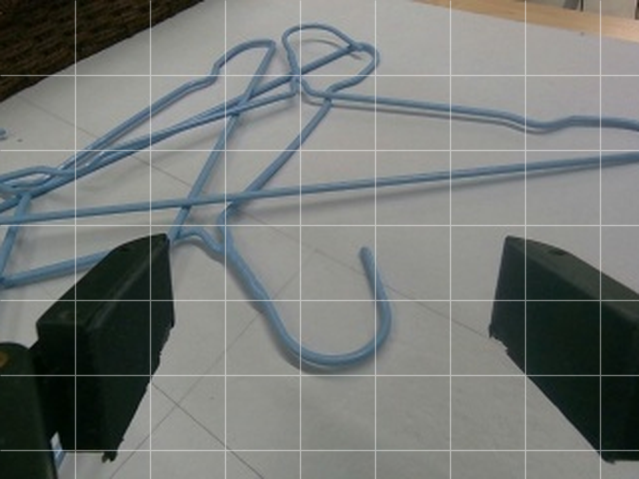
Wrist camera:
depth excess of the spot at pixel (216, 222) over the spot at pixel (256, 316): 34 mm
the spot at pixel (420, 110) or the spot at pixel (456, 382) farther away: the spot at pixel (420, 110)
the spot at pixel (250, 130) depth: 279 mm
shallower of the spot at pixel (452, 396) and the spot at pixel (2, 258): the spot at pixel (452, 396)
